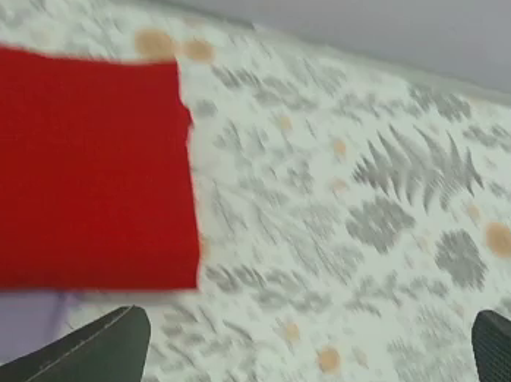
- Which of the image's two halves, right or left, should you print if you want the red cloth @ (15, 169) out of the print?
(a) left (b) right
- b
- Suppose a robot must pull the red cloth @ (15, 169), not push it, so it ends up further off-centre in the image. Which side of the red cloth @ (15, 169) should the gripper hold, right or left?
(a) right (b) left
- b
